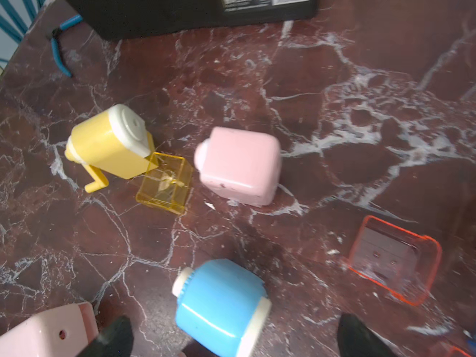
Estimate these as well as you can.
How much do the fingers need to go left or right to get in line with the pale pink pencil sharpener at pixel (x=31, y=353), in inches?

left 7.2

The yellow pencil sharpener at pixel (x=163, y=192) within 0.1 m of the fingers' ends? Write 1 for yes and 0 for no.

0

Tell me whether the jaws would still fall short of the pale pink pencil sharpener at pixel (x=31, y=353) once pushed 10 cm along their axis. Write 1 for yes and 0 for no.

0

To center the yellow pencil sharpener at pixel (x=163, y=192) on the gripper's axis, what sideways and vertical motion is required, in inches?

left 3.6, then down 2.2

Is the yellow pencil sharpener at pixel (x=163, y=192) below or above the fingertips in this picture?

above

